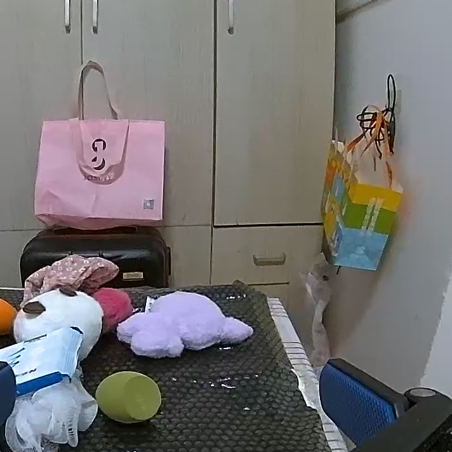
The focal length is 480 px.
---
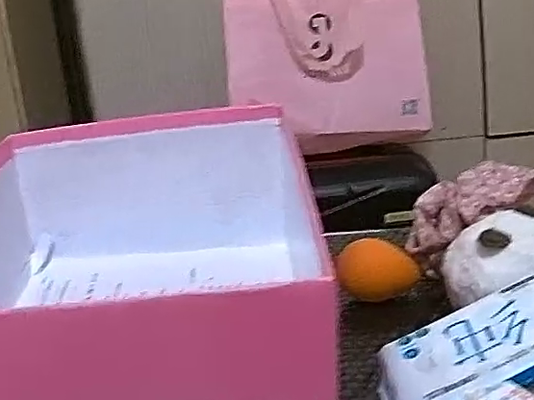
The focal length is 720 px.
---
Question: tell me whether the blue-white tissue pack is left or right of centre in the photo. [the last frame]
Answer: right

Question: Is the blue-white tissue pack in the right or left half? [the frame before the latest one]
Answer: left

